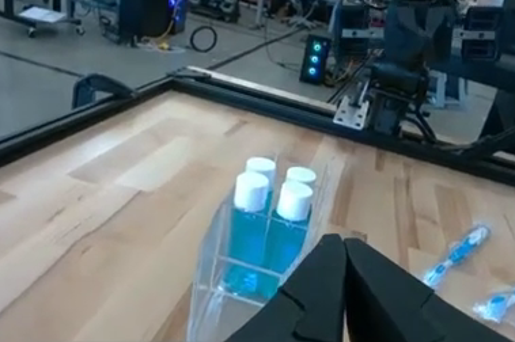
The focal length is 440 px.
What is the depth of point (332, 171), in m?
0.548
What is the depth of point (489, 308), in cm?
35.7
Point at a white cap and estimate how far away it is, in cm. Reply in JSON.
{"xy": [252, 182], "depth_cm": 28.7}
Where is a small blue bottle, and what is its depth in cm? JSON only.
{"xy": [249, 220], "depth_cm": 29.4}
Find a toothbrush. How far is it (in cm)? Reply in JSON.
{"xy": [469, 243], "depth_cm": 45.3}
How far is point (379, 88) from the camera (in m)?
0.648
